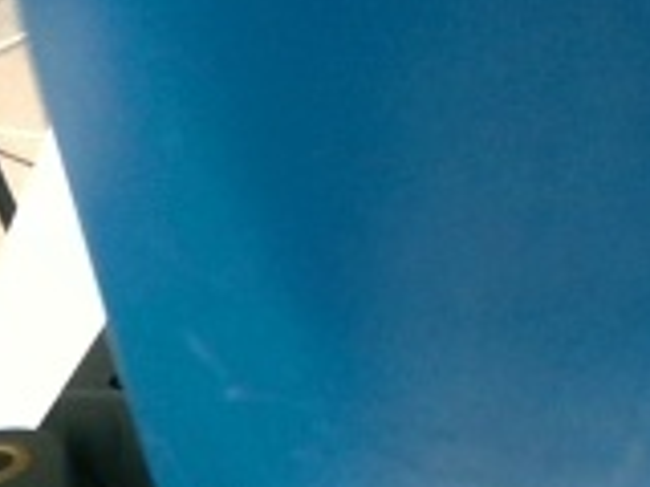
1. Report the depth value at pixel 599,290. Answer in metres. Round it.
0.04 m
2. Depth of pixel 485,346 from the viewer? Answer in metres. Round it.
0.05 m
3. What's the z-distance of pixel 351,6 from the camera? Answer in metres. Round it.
0.04 m
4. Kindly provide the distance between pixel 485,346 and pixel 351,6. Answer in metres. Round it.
0.02 m
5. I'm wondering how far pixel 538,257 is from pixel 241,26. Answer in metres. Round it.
0.02 m
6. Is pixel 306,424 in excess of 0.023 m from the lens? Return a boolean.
true
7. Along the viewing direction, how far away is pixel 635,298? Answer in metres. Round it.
0.04 m
